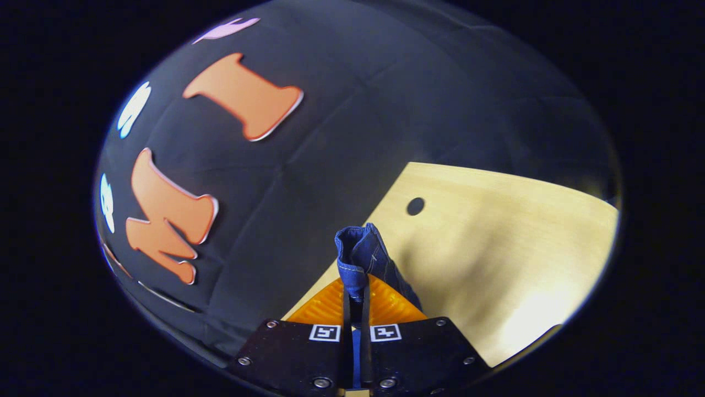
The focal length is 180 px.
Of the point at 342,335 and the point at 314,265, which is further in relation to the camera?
the point at 314,265

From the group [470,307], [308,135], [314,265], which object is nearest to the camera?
[470,307]

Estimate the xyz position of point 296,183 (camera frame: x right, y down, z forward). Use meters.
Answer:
(-0.137, -0.053, 0.407)

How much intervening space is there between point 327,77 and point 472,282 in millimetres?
567

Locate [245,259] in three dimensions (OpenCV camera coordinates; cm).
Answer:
(-30.0, 18.0, 40.4)

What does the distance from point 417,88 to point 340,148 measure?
0.953ft

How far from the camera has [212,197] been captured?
0.983 feet

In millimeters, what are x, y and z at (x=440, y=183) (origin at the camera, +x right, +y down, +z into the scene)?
(229, -57, 426)

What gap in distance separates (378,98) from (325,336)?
52.2 cm

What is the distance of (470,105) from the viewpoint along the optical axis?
33.9cm

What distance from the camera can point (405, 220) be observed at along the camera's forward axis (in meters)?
0.447

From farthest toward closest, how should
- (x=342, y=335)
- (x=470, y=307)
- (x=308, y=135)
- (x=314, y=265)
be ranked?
(x=314, y=265), (x=308, y=135), (x=470, y=307), (x=342, y=335)

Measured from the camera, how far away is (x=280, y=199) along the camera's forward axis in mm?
399

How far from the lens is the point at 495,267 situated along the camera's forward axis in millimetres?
207

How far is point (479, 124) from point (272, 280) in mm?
842

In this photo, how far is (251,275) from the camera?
0.432m

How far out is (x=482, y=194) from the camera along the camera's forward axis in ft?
1.024

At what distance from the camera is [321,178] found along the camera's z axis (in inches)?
17.33

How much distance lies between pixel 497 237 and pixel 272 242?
0.519m

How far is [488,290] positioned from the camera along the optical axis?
190 millimetres

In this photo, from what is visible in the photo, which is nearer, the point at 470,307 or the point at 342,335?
the point at 342,335

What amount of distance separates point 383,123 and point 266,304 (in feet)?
2.639

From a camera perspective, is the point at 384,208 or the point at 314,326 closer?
the point at 314,326
